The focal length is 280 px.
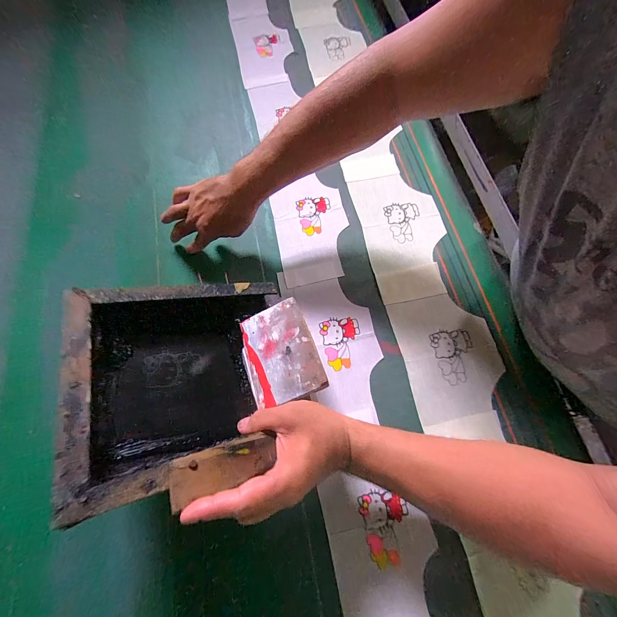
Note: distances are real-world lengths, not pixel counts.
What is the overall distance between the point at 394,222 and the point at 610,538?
0.465 meters

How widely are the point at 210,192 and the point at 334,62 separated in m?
0.551

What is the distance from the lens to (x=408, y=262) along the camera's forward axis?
50.2 cm

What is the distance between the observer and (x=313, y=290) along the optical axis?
48.4cm

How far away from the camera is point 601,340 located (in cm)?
27.7

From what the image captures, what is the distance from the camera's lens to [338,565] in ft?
1.172

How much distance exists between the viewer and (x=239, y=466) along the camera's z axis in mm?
266

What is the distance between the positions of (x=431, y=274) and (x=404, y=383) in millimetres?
200

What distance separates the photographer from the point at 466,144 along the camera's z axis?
56.3 centimetres

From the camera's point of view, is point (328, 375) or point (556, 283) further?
point (328, 375)

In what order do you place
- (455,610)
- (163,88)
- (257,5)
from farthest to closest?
(257,5), (163,88), (455,610)

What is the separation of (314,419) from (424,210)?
1.457 ft

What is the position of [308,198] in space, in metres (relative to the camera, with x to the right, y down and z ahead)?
(0.000, -0.215, 0.548)

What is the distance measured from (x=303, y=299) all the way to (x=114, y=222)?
1.489 ft

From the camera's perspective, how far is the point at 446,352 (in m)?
0.447

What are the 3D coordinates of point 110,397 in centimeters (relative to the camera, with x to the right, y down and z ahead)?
(-22.0, 10.0, 31.1)

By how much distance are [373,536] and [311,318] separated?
311mm

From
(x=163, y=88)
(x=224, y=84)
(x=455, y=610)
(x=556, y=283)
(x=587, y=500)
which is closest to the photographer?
(x=587, y=500)

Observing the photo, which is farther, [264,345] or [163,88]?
[163,88]

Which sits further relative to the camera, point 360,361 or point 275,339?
point 360,361

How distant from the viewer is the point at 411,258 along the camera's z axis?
0.504 meters

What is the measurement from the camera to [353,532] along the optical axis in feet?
1.212

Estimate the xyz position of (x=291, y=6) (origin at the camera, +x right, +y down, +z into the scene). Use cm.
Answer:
(-4.5, -79.4, 73.5)
